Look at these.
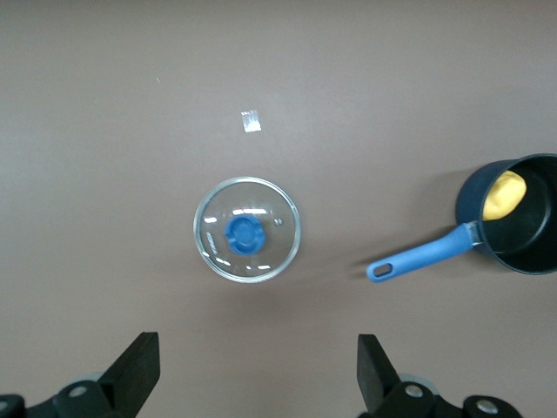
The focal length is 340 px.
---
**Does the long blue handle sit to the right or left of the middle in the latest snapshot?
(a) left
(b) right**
b

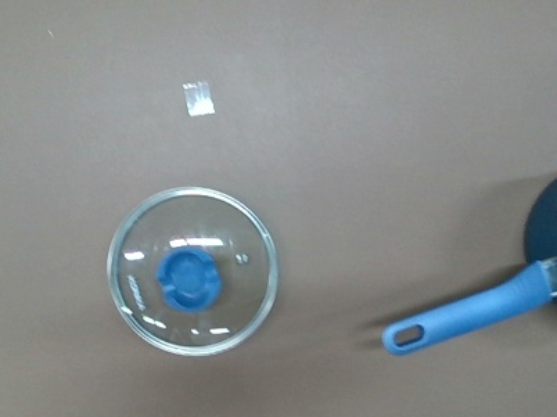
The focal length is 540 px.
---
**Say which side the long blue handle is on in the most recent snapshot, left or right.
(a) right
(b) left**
a

